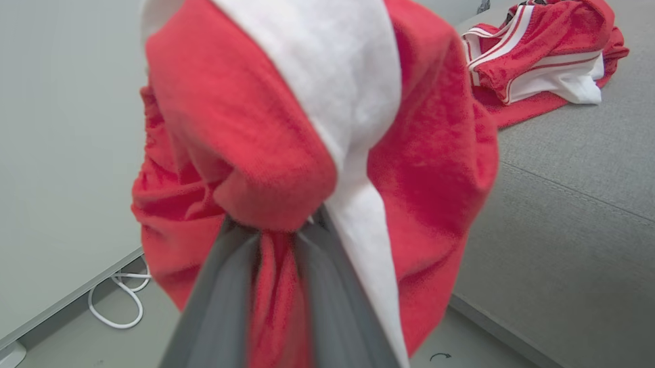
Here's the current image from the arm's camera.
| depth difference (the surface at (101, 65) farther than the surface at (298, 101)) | 0.384 meters |
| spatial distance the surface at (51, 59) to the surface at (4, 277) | 0.362 meters |
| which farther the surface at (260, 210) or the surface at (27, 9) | the surface at (27, 9) |
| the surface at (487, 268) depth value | 0.435 meters |
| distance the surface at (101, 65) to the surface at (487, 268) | 0.609 meters |
